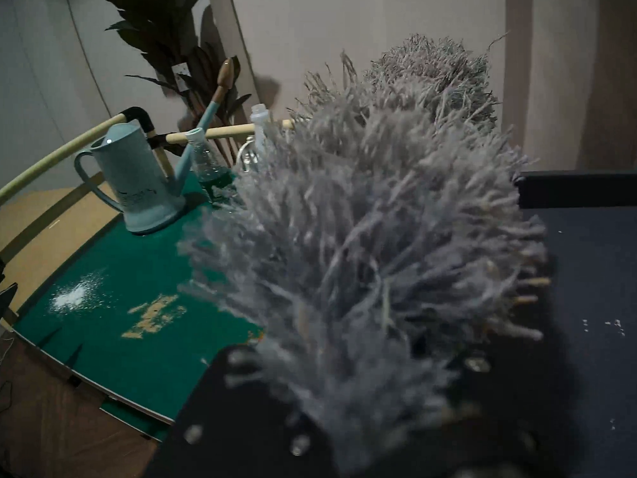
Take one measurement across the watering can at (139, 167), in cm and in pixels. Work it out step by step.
Actual size ≈ 22.4 cm
Opposite edges: (107, 131), (181, 213)
Size in the image = sqrt((181 - 107)^2 + (213 - 131)^2) = 110 px
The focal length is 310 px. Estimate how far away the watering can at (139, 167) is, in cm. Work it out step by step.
Distance from the camera = focal length * actual size / size in the image = 310 * 22.4 / 110 = 63.1 cm
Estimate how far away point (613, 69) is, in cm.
130.5
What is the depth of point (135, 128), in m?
0.580
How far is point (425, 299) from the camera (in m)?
0.074
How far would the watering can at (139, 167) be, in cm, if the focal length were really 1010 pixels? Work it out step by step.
Distance from the camera = focal length * actual size / size in the image = 1010 * 22.4 / 110 = 205.7 cm
